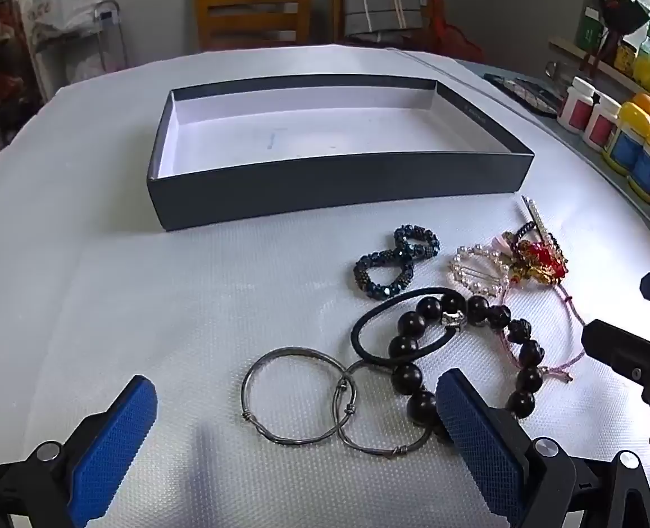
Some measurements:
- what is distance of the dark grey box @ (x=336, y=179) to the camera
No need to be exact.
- about 21 cm
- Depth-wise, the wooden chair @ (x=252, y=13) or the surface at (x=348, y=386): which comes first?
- the surface at (x=348, y=386)
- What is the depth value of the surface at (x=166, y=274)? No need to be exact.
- about 18 cm
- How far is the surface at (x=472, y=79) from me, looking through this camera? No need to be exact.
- about 52 cm
